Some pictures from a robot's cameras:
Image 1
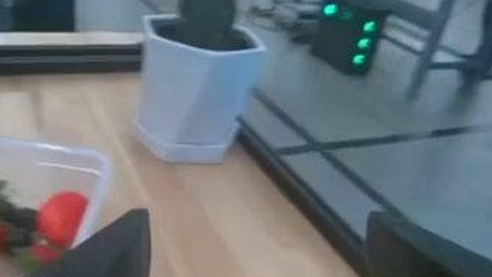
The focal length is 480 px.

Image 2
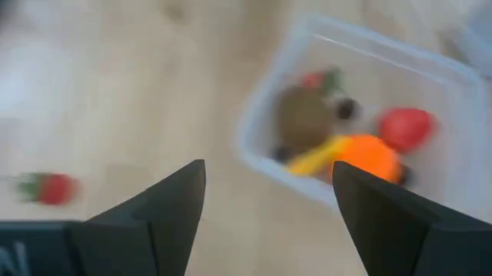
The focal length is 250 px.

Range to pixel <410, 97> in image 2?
32 centimeters, roughly.

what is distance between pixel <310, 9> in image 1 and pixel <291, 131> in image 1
Straight line: 130 centimeters.

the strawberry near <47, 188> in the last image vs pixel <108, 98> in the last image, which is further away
pixel <108, 98> in the last image

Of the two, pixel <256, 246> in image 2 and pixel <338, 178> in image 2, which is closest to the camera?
Pixel <338, 178> in image 2 is closer.

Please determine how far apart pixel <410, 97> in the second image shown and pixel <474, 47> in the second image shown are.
Around 9 centimeters, point to point.

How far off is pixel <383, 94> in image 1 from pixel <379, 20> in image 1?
They're about 42 centimeters apart.

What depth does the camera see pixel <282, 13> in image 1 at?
Somewhere near 336 centimeters.

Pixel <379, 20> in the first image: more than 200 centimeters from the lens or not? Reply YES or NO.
YES.

